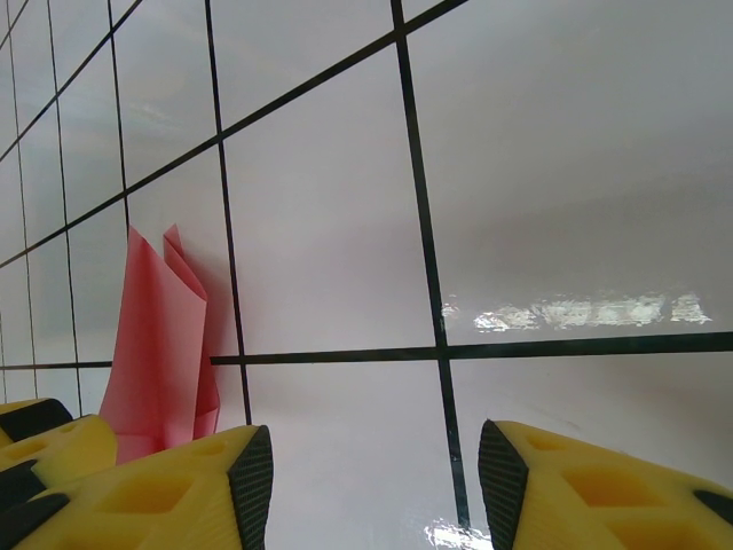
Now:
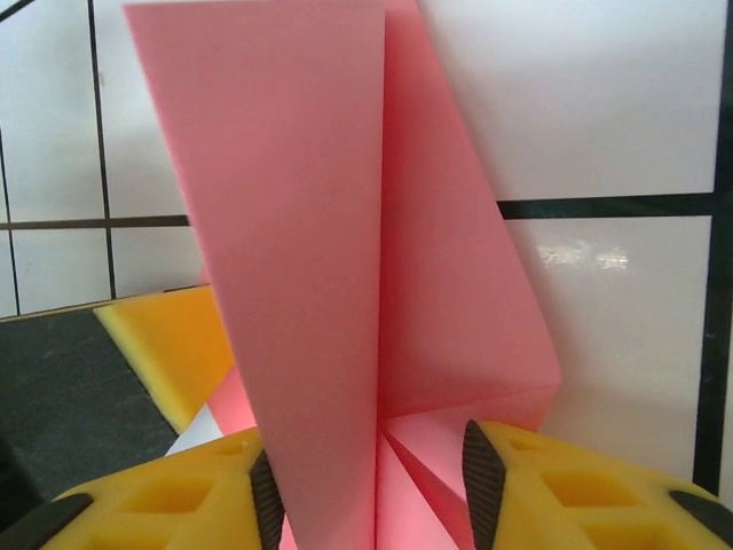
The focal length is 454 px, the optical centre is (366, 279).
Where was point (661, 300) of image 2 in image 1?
[425, 410]
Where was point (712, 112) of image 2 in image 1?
[428, 302]
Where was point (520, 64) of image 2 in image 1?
[344, 272]
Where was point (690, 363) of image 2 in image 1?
[444, 448]
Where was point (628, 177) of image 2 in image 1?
[399, 337]
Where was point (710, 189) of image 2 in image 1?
[434, 345]
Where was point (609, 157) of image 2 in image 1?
[390, 326]
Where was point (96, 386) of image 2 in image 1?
hidden
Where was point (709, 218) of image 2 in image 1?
[437, 361]
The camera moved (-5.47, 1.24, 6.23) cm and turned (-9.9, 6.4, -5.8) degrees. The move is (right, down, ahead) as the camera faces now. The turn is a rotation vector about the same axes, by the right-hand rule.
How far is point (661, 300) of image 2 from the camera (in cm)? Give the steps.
Same point in image 1: (425, 410)
Lens distortion: small
With the camera's turn undone = (425, 410) rotated by (9.9, -6.4, 5.8) degrees = (364, 330)
Parallax in x = 364 - 661 = -297 px
Pixels from centre = 364 - 366 = -2 px
Depth = (focal length · move right - pixels from centre · move ahead) / parallax = (454 · (-5.47) - (-2) · 6.23) / (-297) = (-2483.38 - (-12.46)) / (-297) = -2470.92 / (-297) = 8.3 cm
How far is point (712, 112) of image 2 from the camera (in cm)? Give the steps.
Same point in image 1: (428, 302)
Lens distortion: small
With the camera's turn undone = (428, 302) rotated by (9.9, -6.4, 5.8) degrees = (378, 227)
Parallax in x = 378 - 712 = -334 px
Pixels from centre = 378 - 366 = 12 px
Depth = (focal length · move right - pixels from centre · move ahead) / parallax = (454 · (-5.47) - 12 · 6.23) / (-334) = (-2483.38 - 74.76) / (-334) = -2558.14 / (-334) = 7.7 cm
